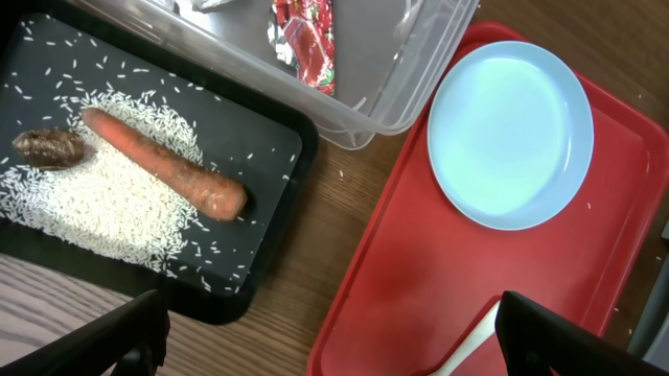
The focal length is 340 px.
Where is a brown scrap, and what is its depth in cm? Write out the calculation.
Position in the image: (47, 148)
Endpoints: (50, 130), (50, 168)
Apparent span = 168 - 130 = 38 px
True span ≈ 2.9 cm
Depth = focal length * true span / apparent span = 340 * 2.9 / 38 = 25.9 cm
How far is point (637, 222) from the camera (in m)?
0.38
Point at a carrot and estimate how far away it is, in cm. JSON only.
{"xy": [167, 166], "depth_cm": 26.7}
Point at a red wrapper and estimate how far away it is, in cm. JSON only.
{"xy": [308, 38], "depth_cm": 29.4}
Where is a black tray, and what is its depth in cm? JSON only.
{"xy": [266, 265], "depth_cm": 29.9}
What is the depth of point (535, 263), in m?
0.36
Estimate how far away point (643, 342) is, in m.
0.39
